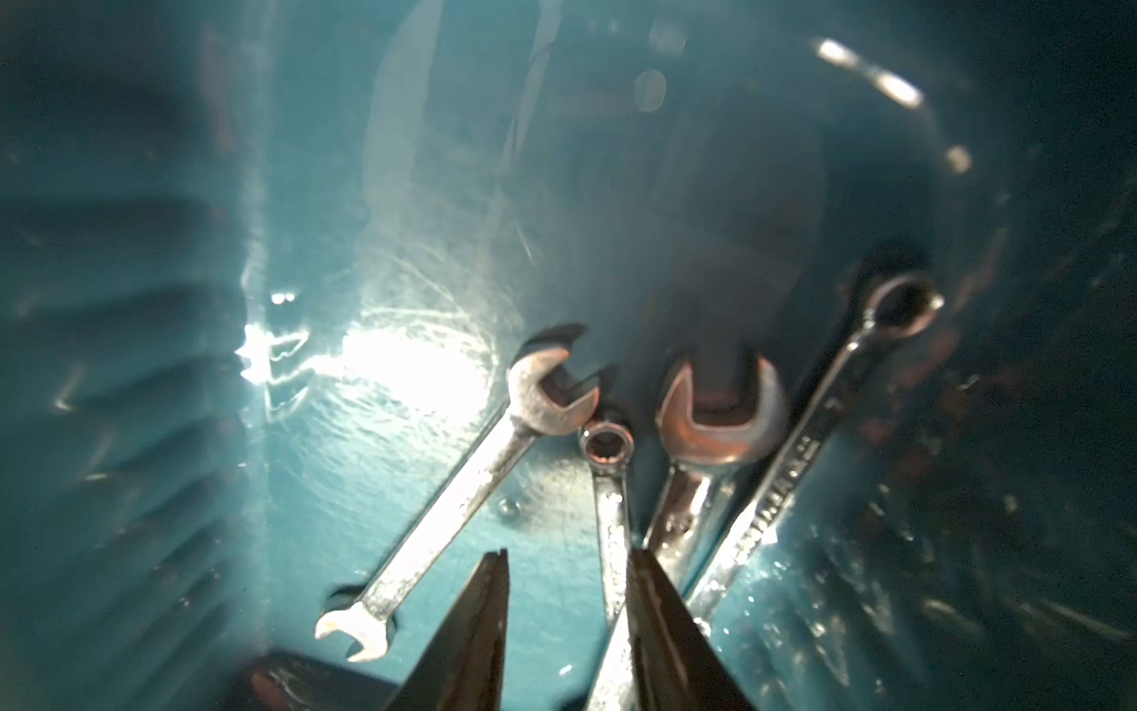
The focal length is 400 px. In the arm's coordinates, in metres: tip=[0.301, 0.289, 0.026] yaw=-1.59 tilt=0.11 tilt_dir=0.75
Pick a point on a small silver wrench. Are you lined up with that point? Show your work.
Small silver wrench: pixel (535, 416)
Where the gripper would land: (568, 535)
Gap right in the picture ~ -0.008 m
Gap up in the picture ~ 0.035 m
Picture right, in the arm's axes = (cos(yaw), sin(yaw)) = (cos(-1.59), sin(-1.59)) = (-0.019, -1.000)
Picture up, in the arm's axes = (-sin(yaw), cos(yaw)) = (1.000, -0.019)
Move = gap right * picture right + gap up * picture up = -0.008 * (-0.019, -1.000) + 0.035 * (1.000, -0.019) = (0.035, 0.007) m
Goal = tip + move = (0.301, 0.289) + (0.035, 0.007) = (0.336, 0.296) m
Distance to move = sqrt(0.035**2 + 0.007**2) = 0.036 m
Lined up (within 0.02 m)? 0.036 >= 0.02, so no
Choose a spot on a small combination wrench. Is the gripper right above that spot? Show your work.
Small combination wrench: pixel (902, 307)
Where the gripper would land: (568, 535)
Gap right in the picture ~ 0.063 m
Gap up in the picture ~ 0.062 m
Picture right, in the arm's axes = (cos(yaw), sin(yaw)) = (cos(-1.59), sin(-1.59)) = (-0.019, -1.000)
Picture up, in the arm's axes = (-sin(yaw), cos(yaw)) = (1.000, -0.019)
Move = gap right * picture right + gap up * picture up = 0.063 * (-0.019, -1.000) + 0.062 * (1.000, -0.019) = (0.061, -0.064) m
Goal = tip + move = (0.301, 0.289) + (0.061, -0.064) = (0.362, 0.225) m
Distance to move = sqrt(0.061**2 + (-0.064)**2) = 0.088 m
Lined up (within 0.02 m)? 0.088 >= 0.02, so no
